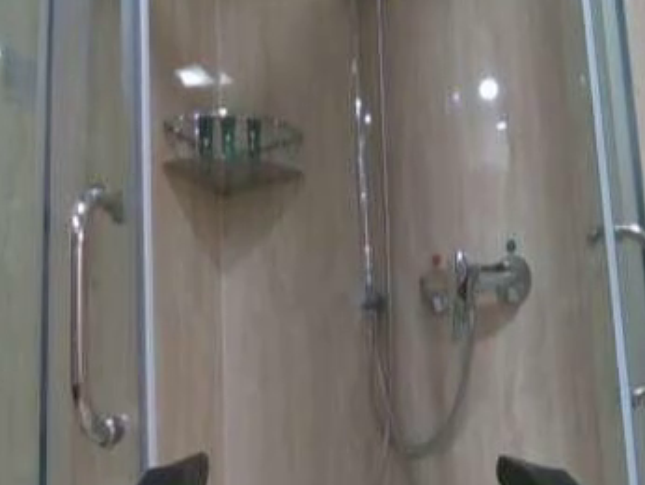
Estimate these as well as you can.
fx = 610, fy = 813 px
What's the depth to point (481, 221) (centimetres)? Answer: 113.1
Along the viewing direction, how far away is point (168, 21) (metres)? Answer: 1.285
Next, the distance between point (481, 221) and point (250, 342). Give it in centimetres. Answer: 51.7
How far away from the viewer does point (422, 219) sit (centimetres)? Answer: 118.0
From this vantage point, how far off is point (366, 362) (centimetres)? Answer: 118.4
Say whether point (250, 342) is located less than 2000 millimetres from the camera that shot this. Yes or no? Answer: Yes
